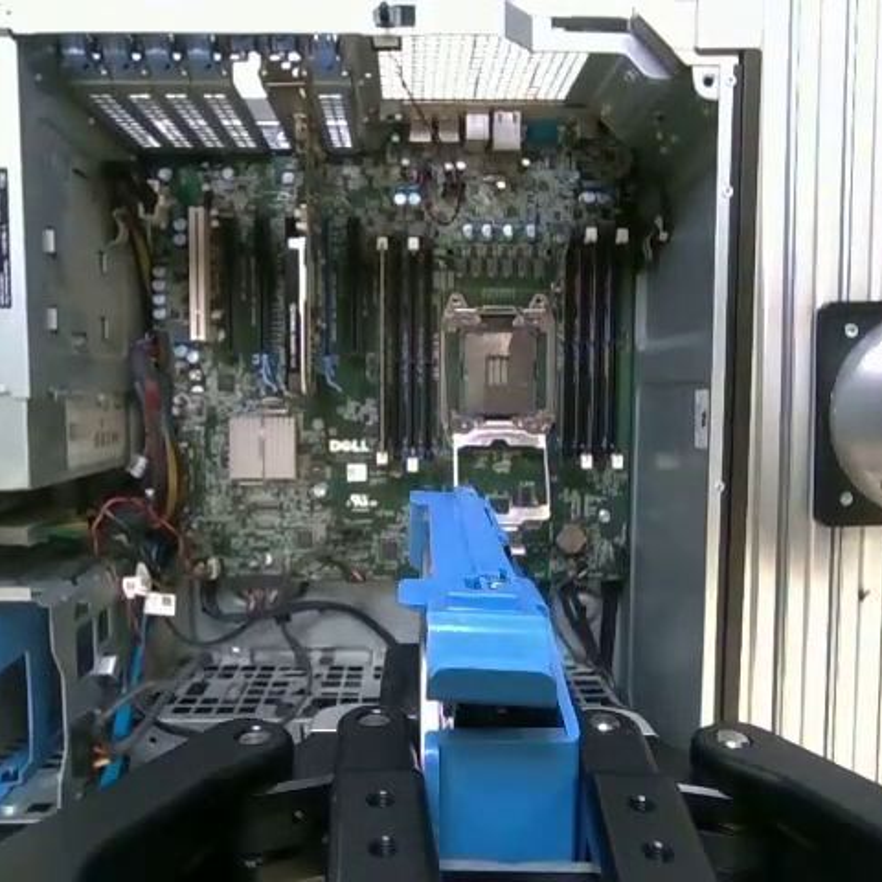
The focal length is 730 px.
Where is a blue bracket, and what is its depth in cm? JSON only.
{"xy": [502, 785], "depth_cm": 10.5}
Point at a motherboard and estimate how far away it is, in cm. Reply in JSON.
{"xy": [399, 320], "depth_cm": 48.8}
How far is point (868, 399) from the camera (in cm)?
49.0
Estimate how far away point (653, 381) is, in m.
0.463
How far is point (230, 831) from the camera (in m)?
0.101
